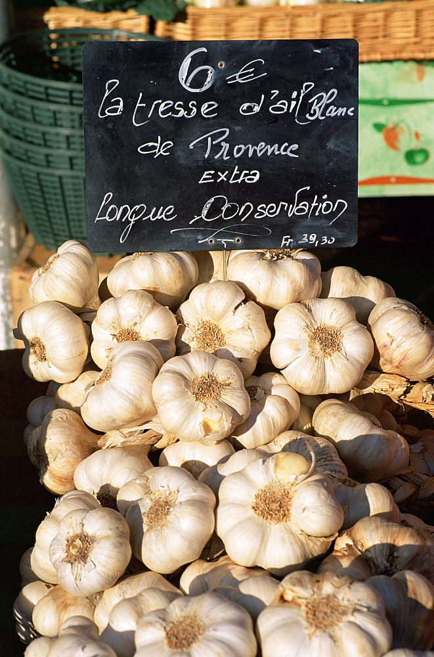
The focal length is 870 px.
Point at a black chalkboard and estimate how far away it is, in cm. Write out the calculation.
Pixel: (220, 145)
Edges: (85, 147), (356, 141)
Size in the image = sqrt((356 - 85)^2 + (147 - 141)^2) = 271 px
Physical size ≈ 17.1 cm
Depth = focal length * physical size / size in the image = 870 * 17.1 / 271 = 54.9 cm
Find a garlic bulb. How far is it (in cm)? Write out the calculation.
Pixel: (278, 514)
Edges: (216, 525), (337, 502)
Size in the image = sqrt((337 - 216)^2 + (525 - 502)^2) = 123 px
Physical size ≈ 6.3 cm
Depth = focal length * physical size / size in the image = 870 * 6.3 / 123 = 44.6 cm
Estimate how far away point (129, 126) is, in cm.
54.2
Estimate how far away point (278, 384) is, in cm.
52.3
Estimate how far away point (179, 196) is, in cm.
55.1
